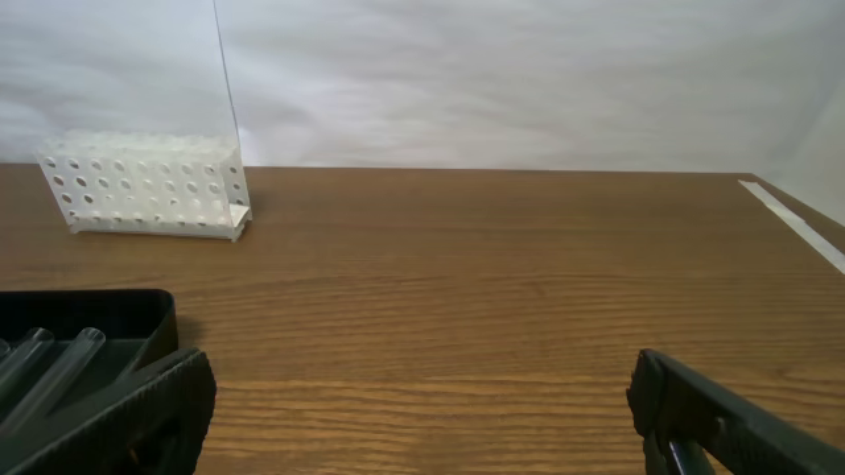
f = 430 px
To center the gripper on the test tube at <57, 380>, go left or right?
left
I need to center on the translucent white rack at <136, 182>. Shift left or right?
left
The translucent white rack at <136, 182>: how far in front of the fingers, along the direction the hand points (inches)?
12.9
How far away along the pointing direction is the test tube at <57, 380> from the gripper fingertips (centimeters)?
13.0
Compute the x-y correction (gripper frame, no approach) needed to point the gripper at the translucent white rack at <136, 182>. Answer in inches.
11.4 left / 3.1 down
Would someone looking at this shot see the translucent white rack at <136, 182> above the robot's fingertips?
yes
